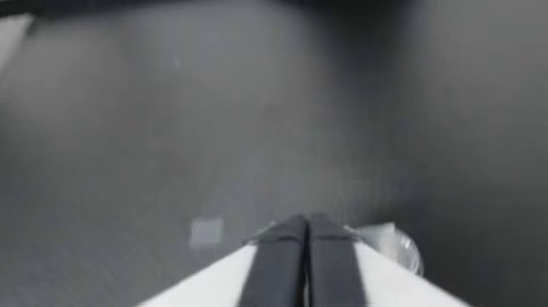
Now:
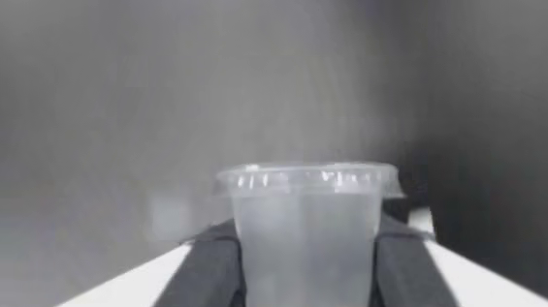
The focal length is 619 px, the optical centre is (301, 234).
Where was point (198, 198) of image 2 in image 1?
[226, 217]
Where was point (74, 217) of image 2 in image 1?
[135, 233]
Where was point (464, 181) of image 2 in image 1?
[415, 200]
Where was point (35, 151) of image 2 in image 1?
[104, 190]
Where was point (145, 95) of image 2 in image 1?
[186, 150]
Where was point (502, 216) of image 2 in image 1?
[442, 221]
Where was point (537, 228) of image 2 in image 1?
[466, 227]
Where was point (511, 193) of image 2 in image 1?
[448, 206]
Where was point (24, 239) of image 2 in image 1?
[99, 249]
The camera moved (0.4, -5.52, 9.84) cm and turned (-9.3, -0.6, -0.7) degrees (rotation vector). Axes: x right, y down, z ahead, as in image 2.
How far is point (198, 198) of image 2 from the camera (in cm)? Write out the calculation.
In image 1: (226, 217)
Lens distortion: small
Corrected for the turn = (226, 217) rotated by (9.3, 0.6, 0.7) degrees = (232, 114)
Parallax in y = 114 - 198 = -84 px
Pixels from centre = 114 - 234 = -120 px
Depth = (focal length * move down - pixels from centre * move ahead) / parallax = (619 * (-5.52) - (-120) * 9.84) / (-84) = (-3416.88 - (-1180.8)) / (-84) = -2236.08 / (-84) = 26.6 cm
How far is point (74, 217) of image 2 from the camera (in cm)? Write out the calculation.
In image 1: (135, 233)
Lens distortion: small
Corrected for the turn = (135, 233) rotated by (9.3, 0.6, 0.7) degrees = (140, 130)
Parallax in y = 130 - 217 = -87 px
Pixels from centre = 130 - 234 = -104 px
Depth = (focal length * move down - pixels from centre * move ahead) / parallax = (619 * (-5.52) - (-104) * 9.84) / (-87) = (-3416.88 - (-1023.36)) / (-87) = -2393.52 / (-87) = 27.5 cm
